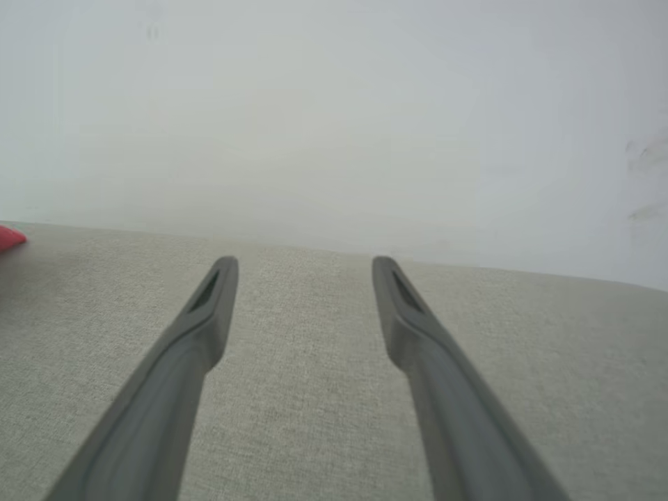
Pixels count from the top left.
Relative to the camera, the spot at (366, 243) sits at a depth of 604 millimeters.
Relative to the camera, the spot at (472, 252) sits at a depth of 587 millimeters.
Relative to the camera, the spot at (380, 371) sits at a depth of 241 millimeters.
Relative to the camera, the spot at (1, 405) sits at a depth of 189 millimeters.
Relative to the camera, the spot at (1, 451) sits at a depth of 166 millimeters.
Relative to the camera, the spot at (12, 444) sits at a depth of 171 millimeters.
